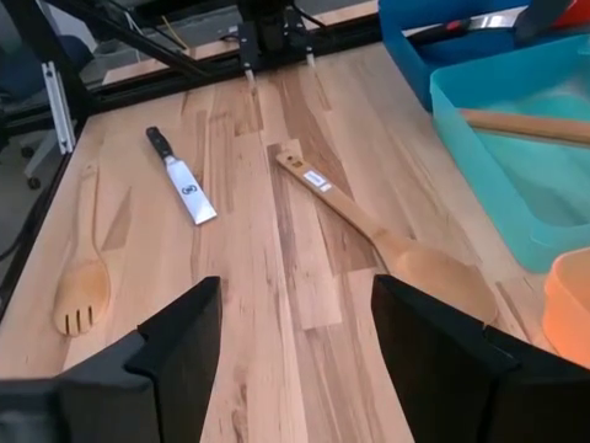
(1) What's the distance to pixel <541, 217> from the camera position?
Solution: 387 mm
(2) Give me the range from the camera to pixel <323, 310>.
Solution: 355 mm
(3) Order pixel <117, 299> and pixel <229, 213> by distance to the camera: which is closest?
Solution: pixel <117, 299>
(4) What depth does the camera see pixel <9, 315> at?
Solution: 407 mm
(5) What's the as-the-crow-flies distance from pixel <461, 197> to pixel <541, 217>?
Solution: 71 mm
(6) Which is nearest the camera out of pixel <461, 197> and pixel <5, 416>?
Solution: pixel <5, 416>
